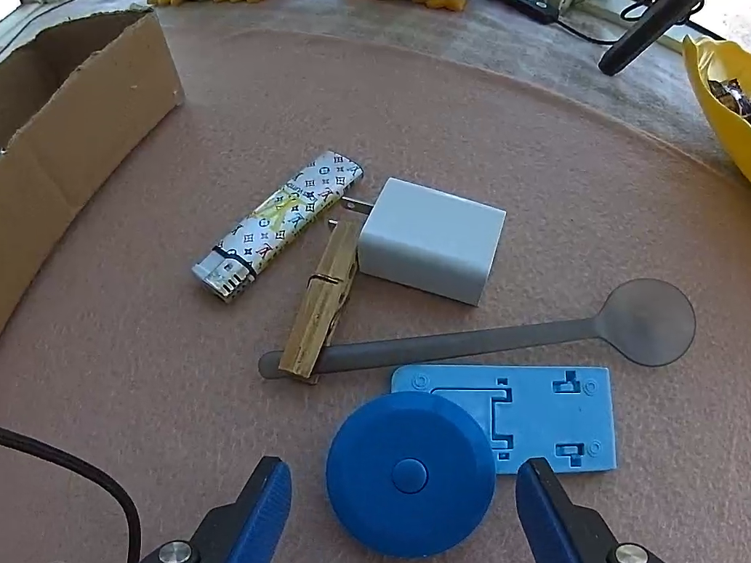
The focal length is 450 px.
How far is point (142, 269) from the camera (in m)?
0.170
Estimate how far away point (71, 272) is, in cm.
16.8
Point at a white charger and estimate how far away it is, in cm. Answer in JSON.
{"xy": [426, 239], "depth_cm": 15.0}
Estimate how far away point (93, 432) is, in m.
0.141
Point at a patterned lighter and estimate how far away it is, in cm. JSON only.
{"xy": [232, 266], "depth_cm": 15.9}
